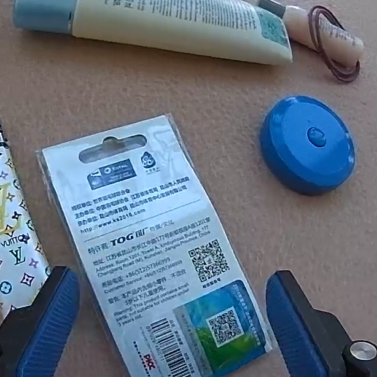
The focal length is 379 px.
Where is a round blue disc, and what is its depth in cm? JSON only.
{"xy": [309, 145], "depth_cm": 16.8}
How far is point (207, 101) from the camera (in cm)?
18.1
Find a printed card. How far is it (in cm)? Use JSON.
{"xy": [156, 265], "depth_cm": 13.7}
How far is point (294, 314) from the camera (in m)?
0.090
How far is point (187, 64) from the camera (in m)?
0.188
